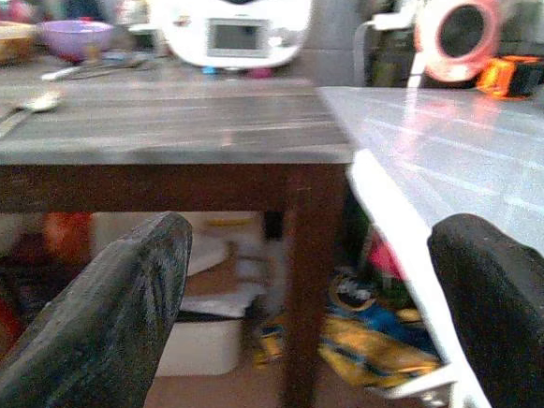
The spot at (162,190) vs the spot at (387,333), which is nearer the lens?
the spot at (162,190)
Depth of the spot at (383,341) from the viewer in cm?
~79.7 cm
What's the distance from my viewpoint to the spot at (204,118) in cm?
~49.2 cm
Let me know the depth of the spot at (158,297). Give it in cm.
~7.9 cm
